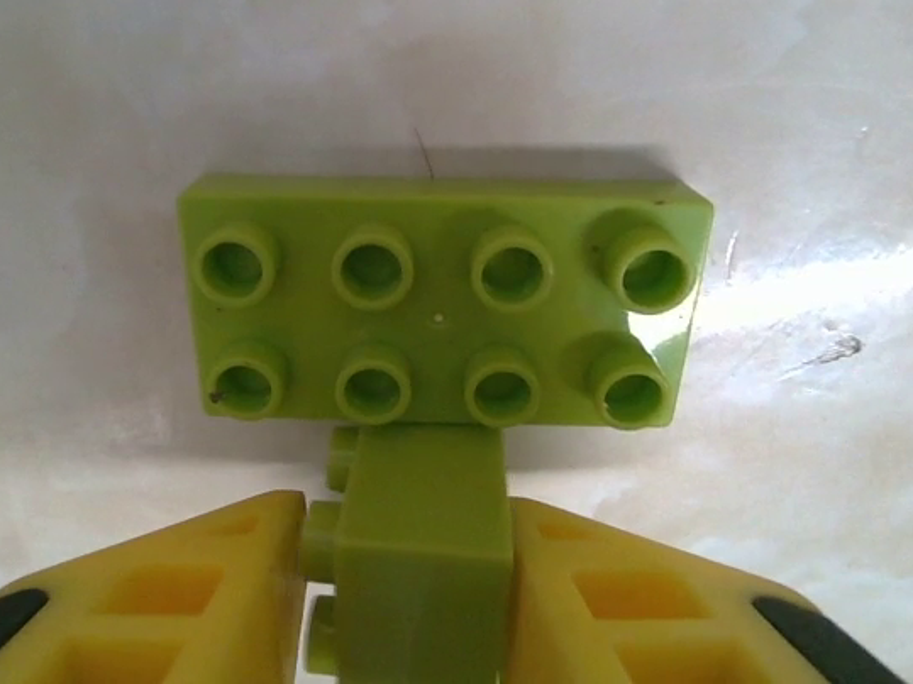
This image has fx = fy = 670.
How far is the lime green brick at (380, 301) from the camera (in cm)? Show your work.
Physical size ≈ 6.1 cm
Edges: (190, 298), (692, 306)
Size in the image = √((692 - 190)² + (306 - 298)²) = 502 px
Depth = focal length × physical size / size in the image = 670 × 6.1 / 502 = 8.1 cm
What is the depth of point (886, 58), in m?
0.079
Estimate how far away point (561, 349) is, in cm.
8.2
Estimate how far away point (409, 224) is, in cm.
7.7
